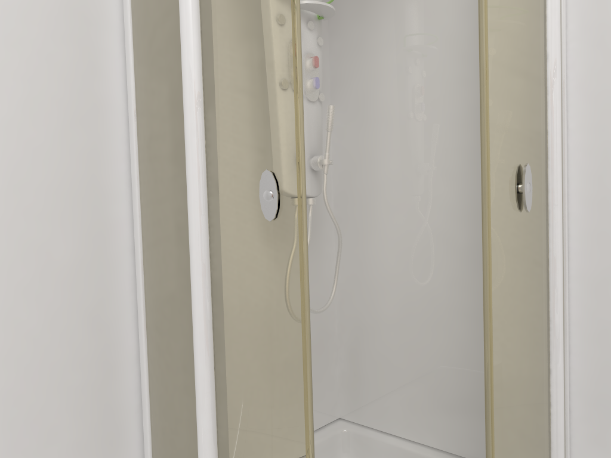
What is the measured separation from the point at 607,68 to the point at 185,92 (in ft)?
3.65

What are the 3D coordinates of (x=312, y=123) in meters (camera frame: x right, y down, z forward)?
(0.02, -0.34, 1.69)

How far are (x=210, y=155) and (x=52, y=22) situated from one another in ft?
1.81

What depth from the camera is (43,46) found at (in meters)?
1.29

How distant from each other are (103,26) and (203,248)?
687 millimetres

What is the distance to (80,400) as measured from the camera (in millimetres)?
1360

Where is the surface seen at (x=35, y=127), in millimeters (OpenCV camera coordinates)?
(-650, -245, 1275)

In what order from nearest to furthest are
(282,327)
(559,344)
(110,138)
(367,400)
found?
(282,327) < (559,344) < (110,138) < (367,400)

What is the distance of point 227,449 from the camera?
3.95 feet

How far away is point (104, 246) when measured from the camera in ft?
4.61

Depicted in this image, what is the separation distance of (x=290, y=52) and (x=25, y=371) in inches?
38.0

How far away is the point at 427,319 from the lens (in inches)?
71.7

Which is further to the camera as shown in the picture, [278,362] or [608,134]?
[608,134]

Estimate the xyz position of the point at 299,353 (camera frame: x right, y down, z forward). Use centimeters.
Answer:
(-1, 27, 113)

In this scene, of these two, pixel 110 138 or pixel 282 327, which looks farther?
pixel 110 138

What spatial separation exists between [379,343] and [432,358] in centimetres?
22

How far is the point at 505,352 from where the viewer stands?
3.88 ft

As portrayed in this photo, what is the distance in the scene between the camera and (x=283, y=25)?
110cm

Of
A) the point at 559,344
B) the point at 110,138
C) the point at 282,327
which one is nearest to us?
the point at 282,327

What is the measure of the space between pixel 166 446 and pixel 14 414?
370 mm

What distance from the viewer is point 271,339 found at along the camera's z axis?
1145 mm

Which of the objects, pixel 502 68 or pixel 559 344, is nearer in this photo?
pixel 502 68

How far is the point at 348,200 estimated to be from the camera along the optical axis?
202 cm
